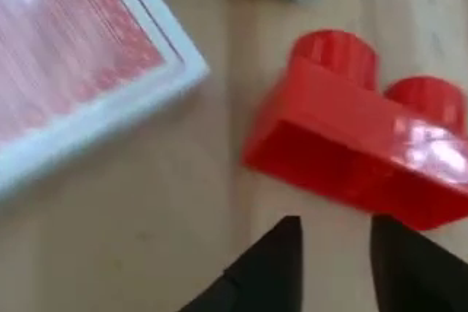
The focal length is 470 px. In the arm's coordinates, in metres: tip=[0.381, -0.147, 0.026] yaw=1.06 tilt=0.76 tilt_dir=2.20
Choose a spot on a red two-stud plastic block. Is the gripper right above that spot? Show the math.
Red two-stud plastic block: pixel (378, 153)
Going straight down, the gripper lands at: (292, 243)
Error right in the image ≈ 0.009 m
Error up in the image ≈ 0.018 m
Image right, in the arm's axes = (cos(yaw), sin(yaw)) = (cos(1.06), sin(1.06)) = (0.489, 0.872)
Image up, in the arm's axes = (-sin(yaw), cos(yaw)) = (-0.872, 0.489)
Move = error right × image right + error up × image up = 0.009 × (0.489, 0.872) + 0.018 × (-0.872, 0.489) = (-0.011, 0.017) m
Goal = tip + move = (0.381, -0.147) + (-0.011, 0.017) = (0.370, -0.130) m
Distance to move = √((-0.011)² + 0.017²) = 0.02025 m
Lined up (within 0.02 m)? 0.02025 ≥ 0.02, so no
